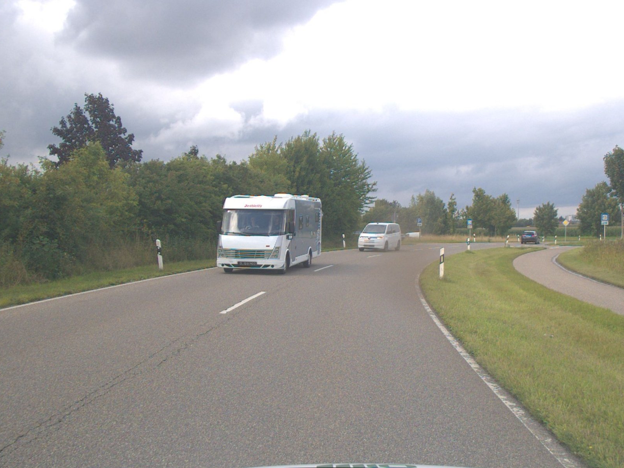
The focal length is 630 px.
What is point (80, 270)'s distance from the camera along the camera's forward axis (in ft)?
62.7

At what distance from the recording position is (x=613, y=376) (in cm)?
688

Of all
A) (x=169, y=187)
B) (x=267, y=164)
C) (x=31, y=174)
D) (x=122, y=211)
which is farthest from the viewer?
(x=267, y=164)

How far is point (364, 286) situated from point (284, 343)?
29.4ft

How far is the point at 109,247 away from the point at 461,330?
625 inches

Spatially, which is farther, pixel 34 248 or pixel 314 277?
pixel 314 277

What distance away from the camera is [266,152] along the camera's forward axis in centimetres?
5383

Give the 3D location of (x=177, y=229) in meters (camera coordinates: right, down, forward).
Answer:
(-6.34, -0.20, 29.98)

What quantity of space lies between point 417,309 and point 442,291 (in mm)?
3085

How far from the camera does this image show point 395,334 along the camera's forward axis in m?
9.40

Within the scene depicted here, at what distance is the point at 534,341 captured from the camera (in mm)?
8855

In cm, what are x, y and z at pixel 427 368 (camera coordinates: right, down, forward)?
(131, 145, 713)

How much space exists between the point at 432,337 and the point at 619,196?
4310cm

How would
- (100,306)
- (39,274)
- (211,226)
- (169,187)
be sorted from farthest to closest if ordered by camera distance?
(211,226) > (169,187) > (39,274) > (100,306)

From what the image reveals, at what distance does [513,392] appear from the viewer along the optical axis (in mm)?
6137

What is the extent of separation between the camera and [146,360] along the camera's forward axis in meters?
7.16

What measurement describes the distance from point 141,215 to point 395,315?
18.2 metres

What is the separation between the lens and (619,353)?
831cm

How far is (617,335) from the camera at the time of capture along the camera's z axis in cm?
970

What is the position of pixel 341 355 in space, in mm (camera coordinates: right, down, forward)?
(360, 1420, 7714)

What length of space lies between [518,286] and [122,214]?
1543 centimetres

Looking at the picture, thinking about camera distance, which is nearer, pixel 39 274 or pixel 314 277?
pixel 39 274

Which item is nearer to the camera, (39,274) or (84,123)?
(39,274)
